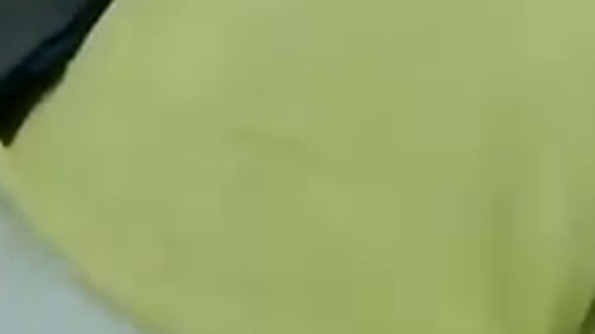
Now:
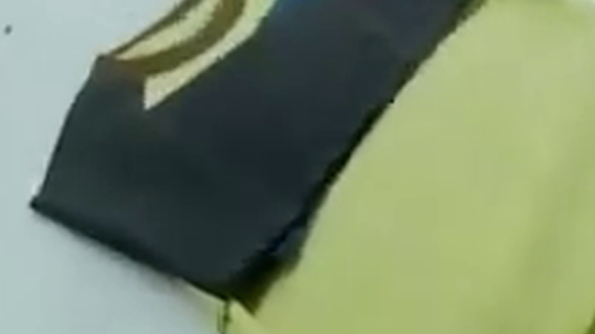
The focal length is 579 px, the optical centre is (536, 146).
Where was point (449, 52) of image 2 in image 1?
out of view
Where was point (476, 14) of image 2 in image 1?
out of view
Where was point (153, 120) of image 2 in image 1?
out of view
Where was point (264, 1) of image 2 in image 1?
out of view
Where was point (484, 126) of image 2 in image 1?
out of view
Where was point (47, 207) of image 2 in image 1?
out of view
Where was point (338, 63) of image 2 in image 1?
out of view
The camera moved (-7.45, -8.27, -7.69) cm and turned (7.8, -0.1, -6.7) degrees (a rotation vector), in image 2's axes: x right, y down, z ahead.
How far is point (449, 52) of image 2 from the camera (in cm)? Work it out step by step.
In image 1: out of view, so can't triangulate
Depth ≈ 38.0 cm
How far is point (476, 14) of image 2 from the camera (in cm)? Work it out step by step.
In image 1: out of view, so can't triangulate
Depth ≈ 41.2 cm
